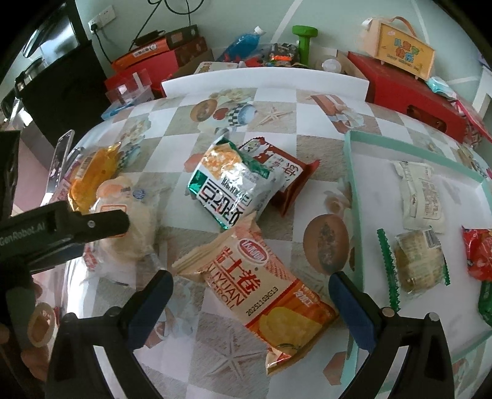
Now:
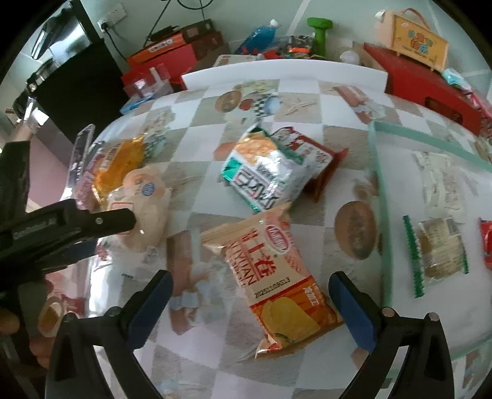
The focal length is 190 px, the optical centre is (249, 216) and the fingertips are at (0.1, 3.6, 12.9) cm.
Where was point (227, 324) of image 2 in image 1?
[192, 341]
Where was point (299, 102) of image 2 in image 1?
[274, 111]
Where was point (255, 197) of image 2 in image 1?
[221, 212]
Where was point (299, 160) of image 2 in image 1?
[265, 173]
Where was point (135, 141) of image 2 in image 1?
[110, 149]
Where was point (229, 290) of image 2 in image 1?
[194, 305]
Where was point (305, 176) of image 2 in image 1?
[271, 189]
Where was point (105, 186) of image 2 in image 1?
[79, 195]
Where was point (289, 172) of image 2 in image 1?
[253, 187]
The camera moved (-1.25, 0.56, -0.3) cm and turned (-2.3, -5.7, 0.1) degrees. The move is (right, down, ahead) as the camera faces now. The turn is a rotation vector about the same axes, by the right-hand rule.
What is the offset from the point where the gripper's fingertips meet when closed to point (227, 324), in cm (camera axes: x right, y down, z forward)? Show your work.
Match in image 1: (192, 341)
Lens distortion: too large to triangulate
Depth: about 12.9 cm
Right of the camera: about -1.7 cm
Down from the camera: about 8.4 cm
Offset = (right, down, depth) - fingertips = (-1.7, 8.4, 12.9) - (0.1, 3.6, 12.9) = (-1.8, 4.8, 0.0) cm
Between the fingers? no
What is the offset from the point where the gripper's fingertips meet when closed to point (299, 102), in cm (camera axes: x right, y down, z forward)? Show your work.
Match in image 1: (274, 111)
Lens distortion: too large to triangulate
Depth: about 21.8 cm
Right of the camera: about 6.9 cm
Down from the camera: about -15.5 cm
Offset = (right, down, depth) - fingertips = (6.9, -15.5, 21.8) - (0.1, 3.6, 12.9) = (6.8, -19.1, 8.9) cm
Between the fingers? no
